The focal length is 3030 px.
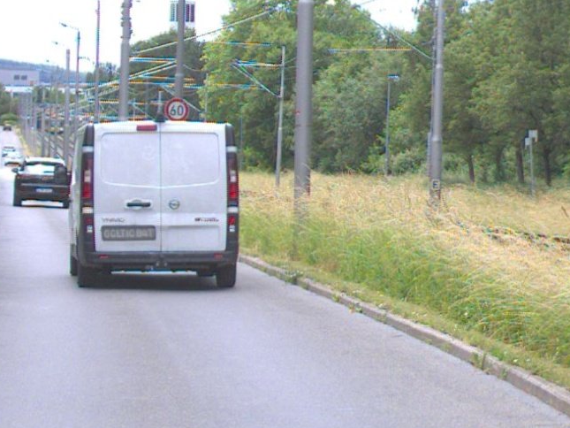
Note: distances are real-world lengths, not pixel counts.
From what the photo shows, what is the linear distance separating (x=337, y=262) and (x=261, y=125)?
3898mm

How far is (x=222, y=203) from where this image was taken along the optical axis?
113 ft

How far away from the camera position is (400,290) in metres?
30.7

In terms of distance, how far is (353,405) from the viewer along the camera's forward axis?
61.8ft

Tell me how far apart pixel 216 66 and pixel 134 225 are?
39.7 m

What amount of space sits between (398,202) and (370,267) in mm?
2950

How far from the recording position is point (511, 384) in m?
20.3

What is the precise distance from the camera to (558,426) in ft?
57.2

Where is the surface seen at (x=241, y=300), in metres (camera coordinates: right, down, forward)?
(-0.44, 0.88, 31.42)

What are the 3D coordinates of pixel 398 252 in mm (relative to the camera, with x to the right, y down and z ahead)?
(1287, 431, 34452)

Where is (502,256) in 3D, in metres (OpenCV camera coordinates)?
(1.80, 0.36, 25.04)

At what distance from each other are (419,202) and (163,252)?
13.1ft

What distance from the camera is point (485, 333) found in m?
24.2

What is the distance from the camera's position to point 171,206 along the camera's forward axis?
34.2 m

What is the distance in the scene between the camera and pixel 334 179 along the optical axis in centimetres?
3810

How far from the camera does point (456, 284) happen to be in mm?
29193
